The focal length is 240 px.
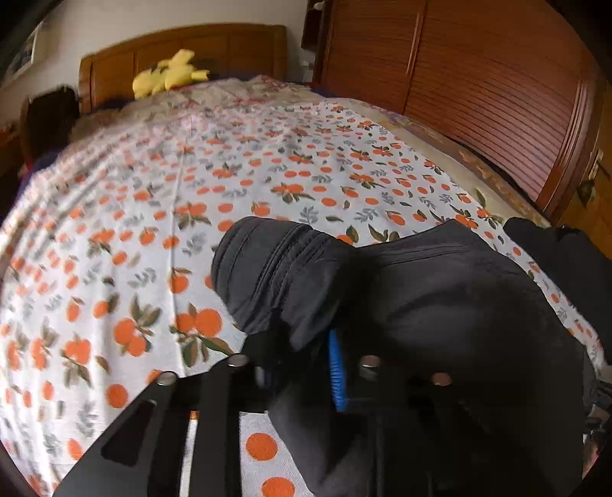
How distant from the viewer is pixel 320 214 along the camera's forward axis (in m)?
0.29

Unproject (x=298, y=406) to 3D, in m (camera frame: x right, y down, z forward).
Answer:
(-0.003, 0.079, 0.106)

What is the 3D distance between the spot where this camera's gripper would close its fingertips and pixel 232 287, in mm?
45

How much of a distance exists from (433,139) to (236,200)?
57.4 cm

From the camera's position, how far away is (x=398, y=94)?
0.80 m

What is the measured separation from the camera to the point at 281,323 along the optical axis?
10.7cm

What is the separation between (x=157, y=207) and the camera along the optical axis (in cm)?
28.0

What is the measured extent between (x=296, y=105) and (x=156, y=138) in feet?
1.76

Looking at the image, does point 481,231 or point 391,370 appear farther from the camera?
point 481,231

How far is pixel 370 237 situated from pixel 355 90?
1.16 metres

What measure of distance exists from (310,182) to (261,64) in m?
1.55

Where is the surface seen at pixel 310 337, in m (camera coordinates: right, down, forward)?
(0.003, 0.037, 0.104)

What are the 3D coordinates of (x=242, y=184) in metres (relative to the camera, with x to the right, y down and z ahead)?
(-0.092, -0.108, 0.331)

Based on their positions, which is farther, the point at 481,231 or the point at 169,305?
the point at 481,231

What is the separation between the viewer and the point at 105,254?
211mm

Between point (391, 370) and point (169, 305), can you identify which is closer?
point (391, 370)

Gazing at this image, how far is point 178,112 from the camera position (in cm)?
73.3

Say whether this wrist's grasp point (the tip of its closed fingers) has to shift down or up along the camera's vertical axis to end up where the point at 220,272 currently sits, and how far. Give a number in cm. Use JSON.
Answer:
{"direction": "up", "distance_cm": 2.5}

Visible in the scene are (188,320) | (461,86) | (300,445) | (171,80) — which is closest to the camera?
(300,445)

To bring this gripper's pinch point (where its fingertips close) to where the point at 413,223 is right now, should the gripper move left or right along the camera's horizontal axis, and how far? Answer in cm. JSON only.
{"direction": "right", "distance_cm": 15.5}

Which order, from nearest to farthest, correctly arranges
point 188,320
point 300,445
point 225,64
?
1. point 300,445
2. point 188,320
3. point 225,64

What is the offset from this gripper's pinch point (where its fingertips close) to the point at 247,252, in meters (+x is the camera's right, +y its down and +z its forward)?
(-0.032, -0.037, 0.002)

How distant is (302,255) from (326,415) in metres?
0.09

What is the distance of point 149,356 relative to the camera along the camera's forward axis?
14.7 cm

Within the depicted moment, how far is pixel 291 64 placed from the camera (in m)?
1.38

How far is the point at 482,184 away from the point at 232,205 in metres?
0.53

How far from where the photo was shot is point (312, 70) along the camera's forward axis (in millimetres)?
1480
